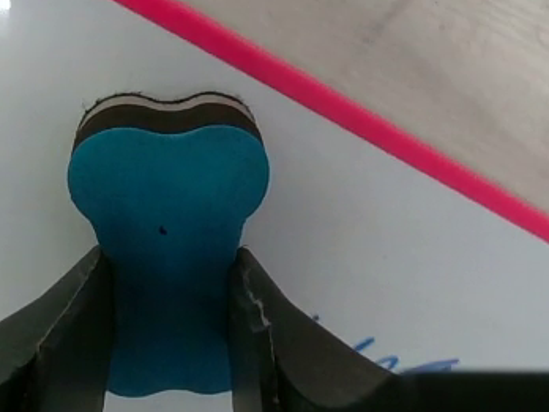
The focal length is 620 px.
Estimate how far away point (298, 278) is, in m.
0.222
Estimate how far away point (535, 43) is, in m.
0.180
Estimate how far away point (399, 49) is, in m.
0.191
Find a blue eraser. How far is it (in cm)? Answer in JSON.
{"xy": [169, 177], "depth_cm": 11.8}
